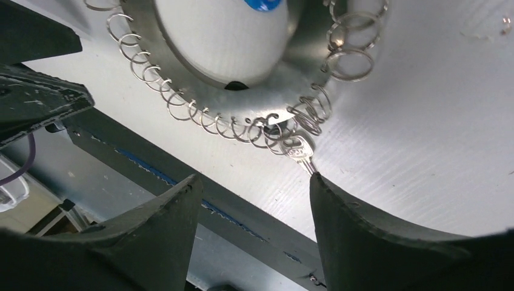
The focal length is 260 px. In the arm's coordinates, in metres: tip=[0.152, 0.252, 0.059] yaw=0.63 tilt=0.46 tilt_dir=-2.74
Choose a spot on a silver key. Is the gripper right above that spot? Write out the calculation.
Silver key: at (299, 152)
Spot straight below the gripper: (280, 129)
Offset right in the picture ≈ 0.016 m
Offset up in the picture ≈ -0.015 m
Picture right, in the arm's axes = (cos(yaw), sin(yaw)) = (cos(0.63), sin(0.63)) = (0.808, 0.589)
Picture up, in the arm's axes = (-sin(yaw), cos(yaw)) = (-0.589, 0.808)
Move = offset right × picture right + offset up × picture up = 0.016 × (0.808, 0.589) + (-0.015) × (-0.589, 0.808) = (0.022, -0.003) m
New position = tip + move = (0.152, 0.252) + (0.022, -0.003) = (0.174, 0.249) m
Length of the move = √(0.022² + (-0.003)²) = 0.022 m
Lined up (within 0.02 m)? 0.022 ≥ 0.02, so no
